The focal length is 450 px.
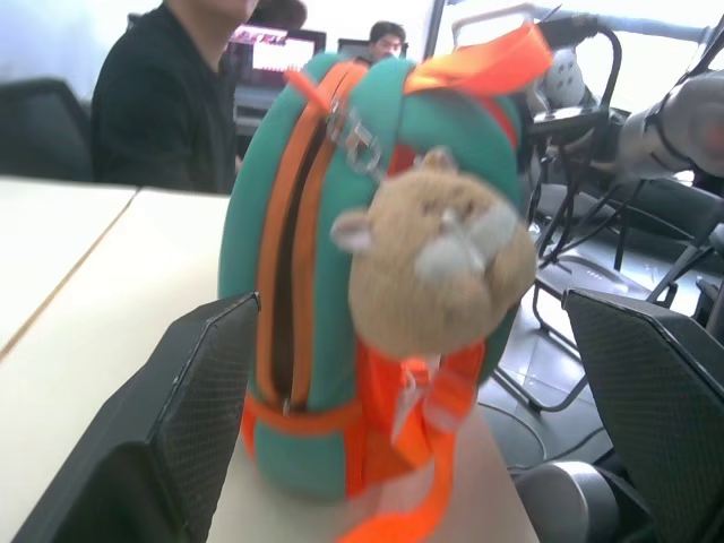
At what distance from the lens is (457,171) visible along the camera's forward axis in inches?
6.85

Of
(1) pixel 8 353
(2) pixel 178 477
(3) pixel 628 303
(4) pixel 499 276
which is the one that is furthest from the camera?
(1) pixel 8 353

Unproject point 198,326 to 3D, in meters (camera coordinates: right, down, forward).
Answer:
(-0.027, 0.009, 0.075)

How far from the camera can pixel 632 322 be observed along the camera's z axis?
79mm

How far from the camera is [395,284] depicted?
0.144 metres

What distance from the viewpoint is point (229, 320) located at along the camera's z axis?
0.081 meters

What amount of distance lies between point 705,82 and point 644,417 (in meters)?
0.364

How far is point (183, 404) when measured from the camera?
6.3 cm

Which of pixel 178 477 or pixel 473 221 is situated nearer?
pixel 178 477

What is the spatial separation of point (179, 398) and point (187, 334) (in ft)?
0.046

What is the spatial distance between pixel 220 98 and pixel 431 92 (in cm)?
84.7

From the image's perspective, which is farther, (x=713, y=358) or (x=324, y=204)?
(x=324, y=204)

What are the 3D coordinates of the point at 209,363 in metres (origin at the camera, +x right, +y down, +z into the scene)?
(-0.025, 0.015, 0.072)

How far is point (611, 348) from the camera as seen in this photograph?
0.084 meters

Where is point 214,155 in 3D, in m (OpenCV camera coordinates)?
(-0.301, -0.241, 0.907)

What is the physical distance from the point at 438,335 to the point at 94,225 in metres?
0.516

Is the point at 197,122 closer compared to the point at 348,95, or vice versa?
the point at 348,95

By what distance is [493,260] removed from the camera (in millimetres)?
147

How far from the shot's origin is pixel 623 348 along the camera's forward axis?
8.1cm

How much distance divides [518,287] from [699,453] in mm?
93

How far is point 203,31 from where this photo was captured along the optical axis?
884 mm

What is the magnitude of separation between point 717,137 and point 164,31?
0.903 meters

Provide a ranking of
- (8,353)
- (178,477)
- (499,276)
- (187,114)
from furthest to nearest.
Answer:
(187,114) → (8,353) → (499,276) → (178,477)
